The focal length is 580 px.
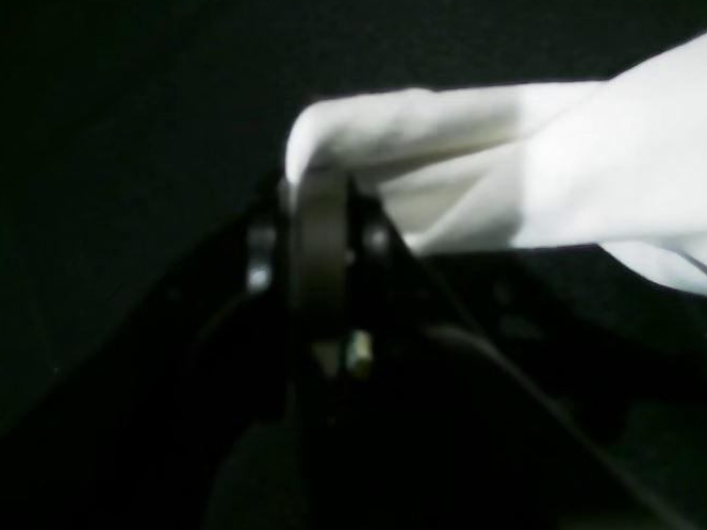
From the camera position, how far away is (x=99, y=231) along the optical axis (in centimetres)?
26.6

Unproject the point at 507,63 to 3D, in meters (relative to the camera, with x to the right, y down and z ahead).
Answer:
(0.050, -0.067, 0.194)

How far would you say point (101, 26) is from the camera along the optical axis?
26.6 centimetres

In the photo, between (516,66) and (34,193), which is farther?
(34,193)

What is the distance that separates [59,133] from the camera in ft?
0.91

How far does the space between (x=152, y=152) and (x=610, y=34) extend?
18.4 cm

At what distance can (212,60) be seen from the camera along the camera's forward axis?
24.0 cm

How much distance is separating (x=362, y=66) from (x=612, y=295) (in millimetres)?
117

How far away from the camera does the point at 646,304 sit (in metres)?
0.18

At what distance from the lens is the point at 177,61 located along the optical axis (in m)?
0.25

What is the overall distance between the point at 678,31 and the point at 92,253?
0.25m

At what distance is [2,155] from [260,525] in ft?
0.75

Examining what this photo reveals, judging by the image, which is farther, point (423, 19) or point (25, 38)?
point (25, 38)

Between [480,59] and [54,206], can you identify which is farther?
[54,206]

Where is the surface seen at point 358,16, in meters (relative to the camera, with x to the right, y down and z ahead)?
(0.001, -0.093, 0.215)

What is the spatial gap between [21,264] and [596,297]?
26.8 centimetres

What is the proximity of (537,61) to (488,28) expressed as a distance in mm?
21

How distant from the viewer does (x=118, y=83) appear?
0.26m

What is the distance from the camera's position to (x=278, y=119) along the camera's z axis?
0.23m

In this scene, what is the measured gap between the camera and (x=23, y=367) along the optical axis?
28.8 cm

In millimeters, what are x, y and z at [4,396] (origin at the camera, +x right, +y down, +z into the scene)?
(-185, 70, 294)
